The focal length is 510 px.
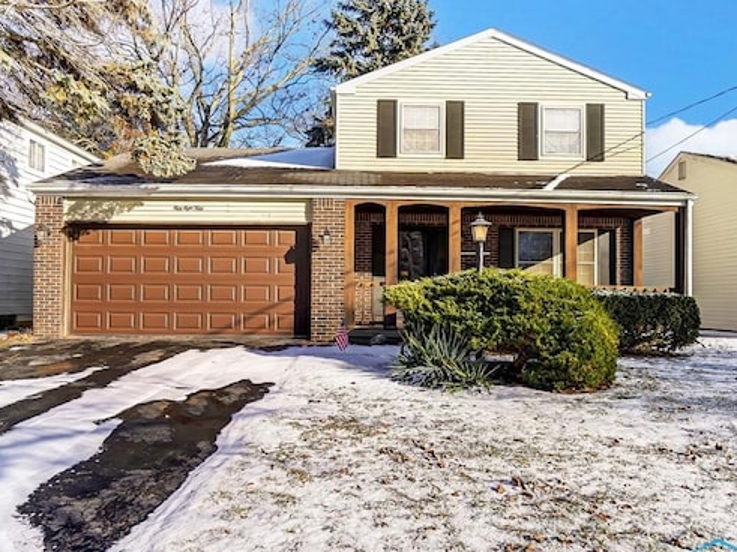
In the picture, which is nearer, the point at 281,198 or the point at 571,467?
the point at 571,467

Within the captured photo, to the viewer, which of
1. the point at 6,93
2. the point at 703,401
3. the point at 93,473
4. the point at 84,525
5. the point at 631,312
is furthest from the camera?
the point at 6,93

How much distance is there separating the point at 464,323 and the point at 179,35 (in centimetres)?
1990

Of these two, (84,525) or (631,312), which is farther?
(631,312)

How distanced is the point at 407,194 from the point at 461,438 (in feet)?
21.3

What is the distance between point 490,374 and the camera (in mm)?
5875

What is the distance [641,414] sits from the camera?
4.63 meters

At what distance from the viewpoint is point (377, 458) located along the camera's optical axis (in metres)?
3.52

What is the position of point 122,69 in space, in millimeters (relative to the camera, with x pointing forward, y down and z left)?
(8971, -3602, 4305)

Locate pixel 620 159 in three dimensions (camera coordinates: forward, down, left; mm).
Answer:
(11512, -2613, -5678)

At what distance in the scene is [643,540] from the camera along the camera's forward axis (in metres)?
2.40

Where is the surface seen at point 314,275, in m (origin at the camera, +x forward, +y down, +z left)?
(9.73, -0.01, 1.04)

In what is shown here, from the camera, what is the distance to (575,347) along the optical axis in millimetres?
5482

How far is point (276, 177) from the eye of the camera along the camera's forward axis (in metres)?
10.6

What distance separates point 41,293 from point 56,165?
686 centimetres

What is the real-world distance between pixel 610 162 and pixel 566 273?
11.0 feet

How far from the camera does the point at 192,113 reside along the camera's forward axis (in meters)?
21.7

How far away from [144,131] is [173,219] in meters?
1.72

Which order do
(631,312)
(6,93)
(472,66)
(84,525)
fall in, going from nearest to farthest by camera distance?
(84,525)
(631,312)
(6,93)
(472,66)

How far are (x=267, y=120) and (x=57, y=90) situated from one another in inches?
597

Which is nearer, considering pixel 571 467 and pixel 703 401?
pixel 571 467

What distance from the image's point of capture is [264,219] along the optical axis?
10091mm

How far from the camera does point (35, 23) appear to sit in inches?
328
